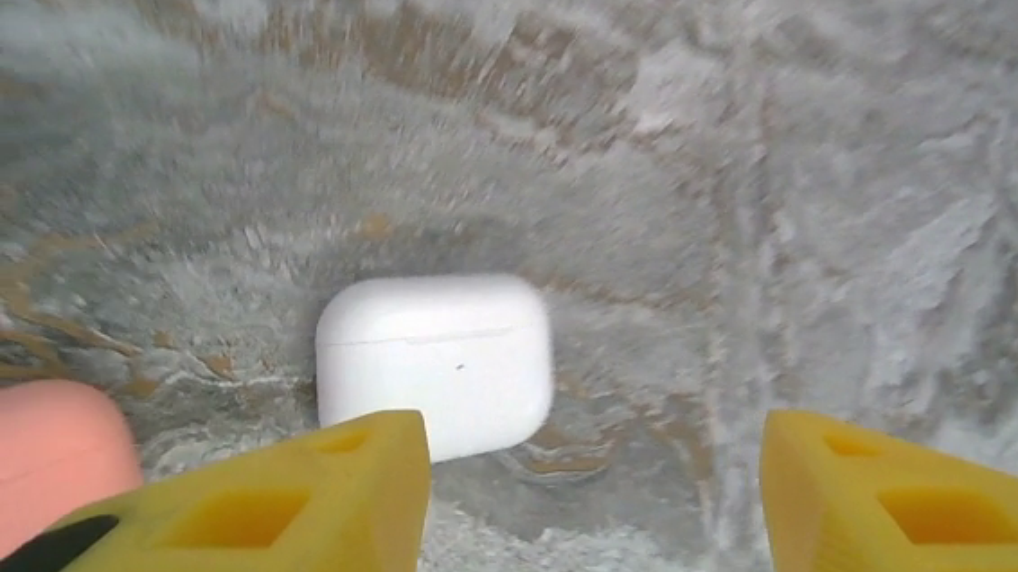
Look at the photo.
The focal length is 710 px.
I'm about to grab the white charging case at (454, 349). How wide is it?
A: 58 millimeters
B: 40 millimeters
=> A
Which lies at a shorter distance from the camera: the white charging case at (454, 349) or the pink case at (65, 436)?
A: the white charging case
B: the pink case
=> B
